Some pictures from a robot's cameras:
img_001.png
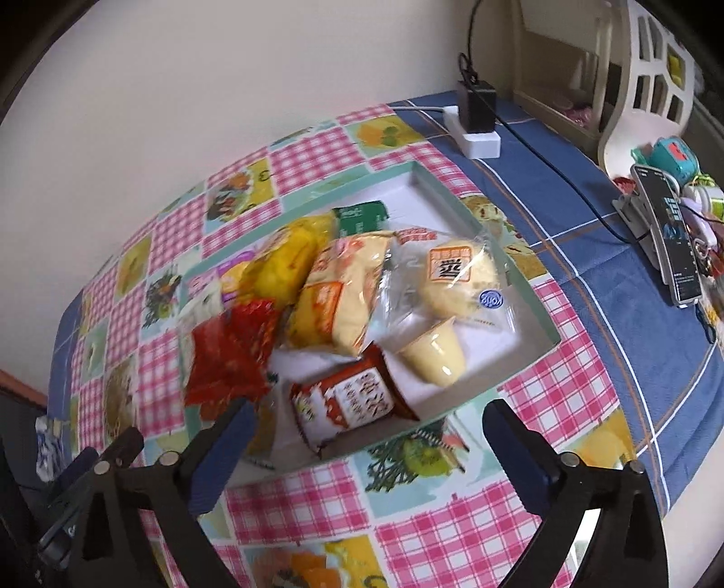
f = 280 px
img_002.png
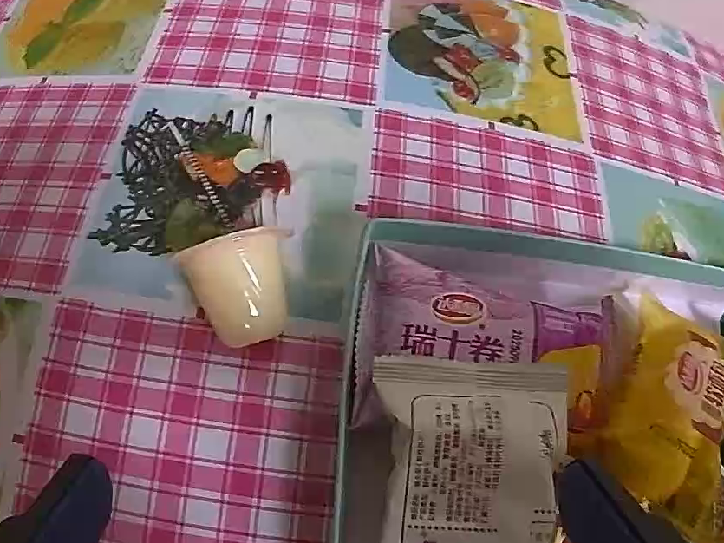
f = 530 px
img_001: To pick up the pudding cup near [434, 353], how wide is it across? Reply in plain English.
A grasp on the pudding cup near [434, 353] requires a jaw opening of about 3.5 cm.

